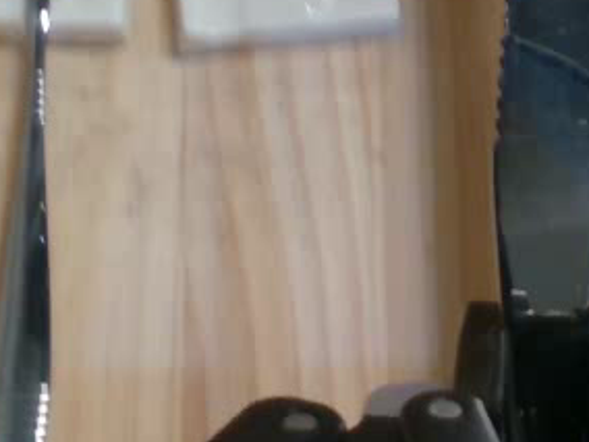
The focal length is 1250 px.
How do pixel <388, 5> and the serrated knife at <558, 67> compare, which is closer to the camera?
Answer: serrated knife at <558, 67>
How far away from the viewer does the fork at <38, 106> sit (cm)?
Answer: 41.2
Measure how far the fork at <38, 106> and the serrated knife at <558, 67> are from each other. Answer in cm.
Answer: 26.7
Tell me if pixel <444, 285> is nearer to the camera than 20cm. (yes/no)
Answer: no
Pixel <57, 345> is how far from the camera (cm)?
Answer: 40.2
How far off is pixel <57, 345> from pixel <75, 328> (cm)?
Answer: 0.8
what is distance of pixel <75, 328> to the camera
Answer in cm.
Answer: 40.4
